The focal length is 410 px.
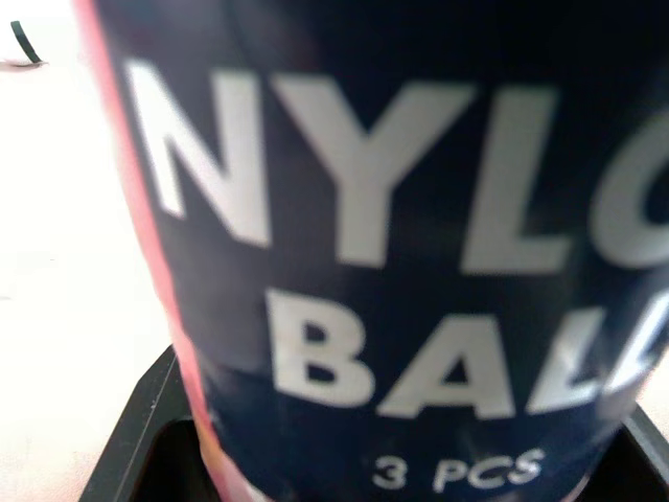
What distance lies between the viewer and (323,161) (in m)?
0.041

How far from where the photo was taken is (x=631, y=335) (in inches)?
2.03

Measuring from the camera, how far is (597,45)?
0.115ft

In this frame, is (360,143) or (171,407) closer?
(360,143)

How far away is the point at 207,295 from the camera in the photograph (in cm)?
5.2

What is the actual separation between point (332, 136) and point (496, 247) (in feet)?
0.067

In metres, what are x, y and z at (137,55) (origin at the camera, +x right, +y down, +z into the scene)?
(-0.020, -0.020, 0.041)

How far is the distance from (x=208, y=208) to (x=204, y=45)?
0.054 ft

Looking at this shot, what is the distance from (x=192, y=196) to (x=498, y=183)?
0.107 ft

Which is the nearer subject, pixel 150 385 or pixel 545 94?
pixel 545 94

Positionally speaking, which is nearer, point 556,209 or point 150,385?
point 556,209

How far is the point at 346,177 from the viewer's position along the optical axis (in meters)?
0.041

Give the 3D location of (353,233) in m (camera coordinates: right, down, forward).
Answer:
(0.002, -0.002, 0.044)

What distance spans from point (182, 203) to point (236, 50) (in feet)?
0.059

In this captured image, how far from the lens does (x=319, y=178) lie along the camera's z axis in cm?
4.2

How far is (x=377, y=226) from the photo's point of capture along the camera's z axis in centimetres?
4.3

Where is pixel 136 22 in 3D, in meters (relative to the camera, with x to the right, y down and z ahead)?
(-0.019, -0.022, 0.039)

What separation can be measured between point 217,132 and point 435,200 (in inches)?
0.91

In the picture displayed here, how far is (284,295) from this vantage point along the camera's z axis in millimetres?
48

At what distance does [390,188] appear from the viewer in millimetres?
41
